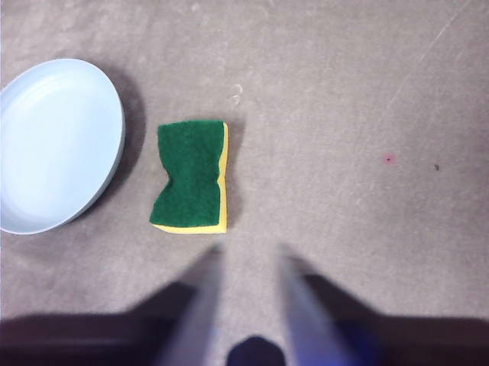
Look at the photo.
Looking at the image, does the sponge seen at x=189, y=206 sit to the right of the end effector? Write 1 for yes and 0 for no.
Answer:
0
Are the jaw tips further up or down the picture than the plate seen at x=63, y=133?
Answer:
down
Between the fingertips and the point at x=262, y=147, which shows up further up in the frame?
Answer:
the point at x=262, y=147
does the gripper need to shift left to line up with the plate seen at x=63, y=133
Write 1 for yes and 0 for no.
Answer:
1
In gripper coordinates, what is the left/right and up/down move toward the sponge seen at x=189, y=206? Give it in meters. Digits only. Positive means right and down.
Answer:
(-0.052, 0.054)
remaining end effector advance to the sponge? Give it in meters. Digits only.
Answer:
0.152
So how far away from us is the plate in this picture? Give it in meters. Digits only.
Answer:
0.393
